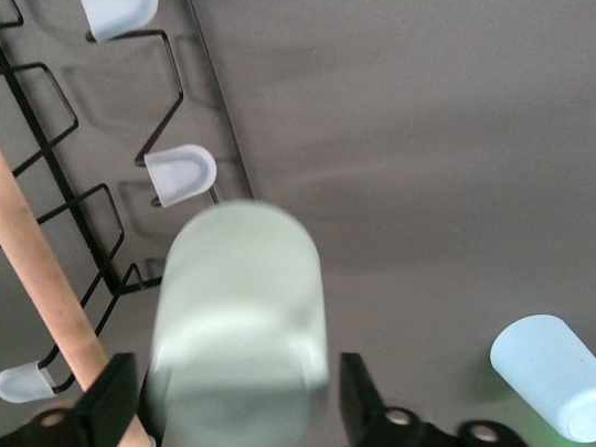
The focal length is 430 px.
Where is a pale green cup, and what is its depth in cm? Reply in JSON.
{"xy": [237, 334], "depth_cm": 11.8}
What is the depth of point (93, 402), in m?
0.121
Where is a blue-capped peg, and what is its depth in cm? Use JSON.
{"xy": [179, 173], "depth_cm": 16.3}
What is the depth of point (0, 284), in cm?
34.8
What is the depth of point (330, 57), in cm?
29.3
